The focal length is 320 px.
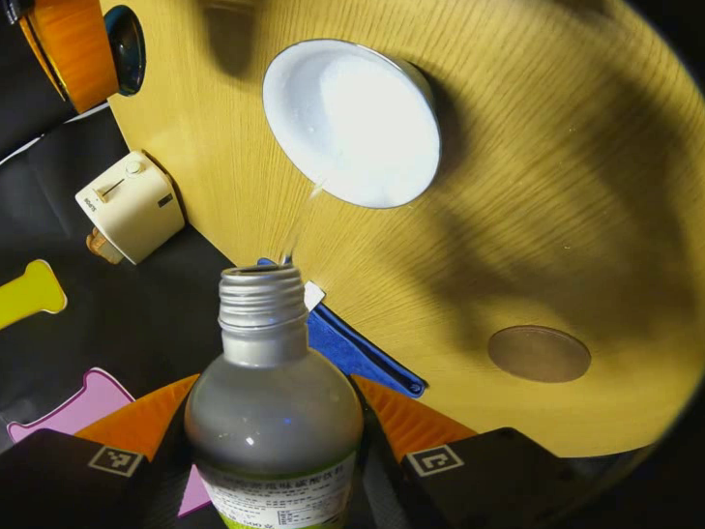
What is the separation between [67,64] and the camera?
0.059 meters

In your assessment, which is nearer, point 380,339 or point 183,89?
point 183,89

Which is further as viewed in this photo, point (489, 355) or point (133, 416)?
point (489, 355)

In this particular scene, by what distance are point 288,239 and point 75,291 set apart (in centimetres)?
32.7

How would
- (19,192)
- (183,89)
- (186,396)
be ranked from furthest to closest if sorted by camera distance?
(19,192)
(183,89)
(186,396)

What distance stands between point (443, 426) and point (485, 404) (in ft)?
1.032

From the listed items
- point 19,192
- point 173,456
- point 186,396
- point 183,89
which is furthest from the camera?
point 19,192

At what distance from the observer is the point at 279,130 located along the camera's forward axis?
125mm

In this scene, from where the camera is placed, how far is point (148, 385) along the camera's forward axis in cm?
28.8

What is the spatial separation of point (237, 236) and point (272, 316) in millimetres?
319

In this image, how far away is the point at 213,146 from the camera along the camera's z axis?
26.2cm

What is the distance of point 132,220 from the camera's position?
321mm

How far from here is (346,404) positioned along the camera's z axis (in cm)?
9.6

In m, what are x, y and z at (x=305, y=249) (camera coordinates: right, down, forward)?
(-0.048, -0.018, 0.309)

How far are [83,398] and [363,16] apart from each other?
1.529 ft

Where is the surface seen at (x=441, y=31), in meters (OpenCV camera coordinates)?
(0.048, -0.109, 0.093)

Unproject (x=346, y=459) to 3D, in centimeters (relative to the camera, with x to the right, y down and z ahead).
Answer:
(0.3, 7.3, 8.4)

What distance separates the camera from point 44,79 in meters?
0.270

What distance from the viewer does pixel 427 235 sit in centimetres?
20.3

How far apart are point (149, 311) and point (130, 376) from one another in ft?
0.350

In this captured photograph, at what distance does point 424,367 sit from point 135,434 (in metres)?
0.335

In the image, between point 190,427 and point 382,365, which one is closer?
point 190,427

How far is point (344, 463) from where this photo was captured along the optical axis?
83mm
